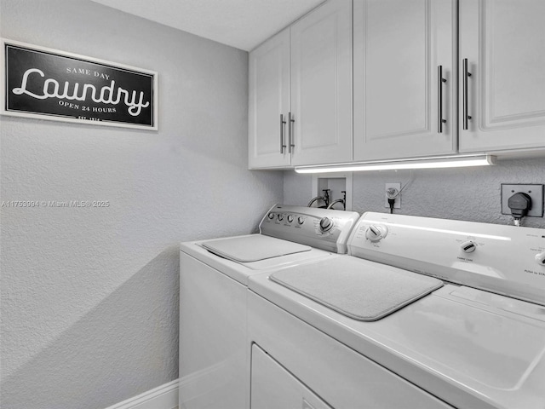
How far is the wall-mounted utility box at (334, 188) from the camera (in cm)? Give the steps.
Opposite edges: (310, 191), (353, 191)
True span ≈ 25.9 cm
Span in pixels = 353 - 310 = 43 px
Focal length ≈ 300 px
Depth = focal length × true span / span in pixels = 300 × 25.9 / 43 = 180.7 cm
